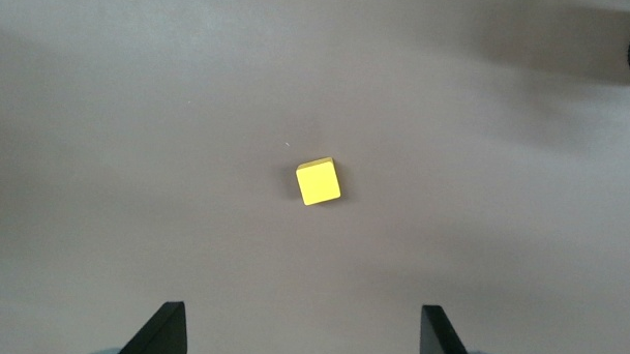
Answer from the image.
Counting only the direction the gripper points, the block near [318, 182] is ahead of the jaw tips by 37 cm.
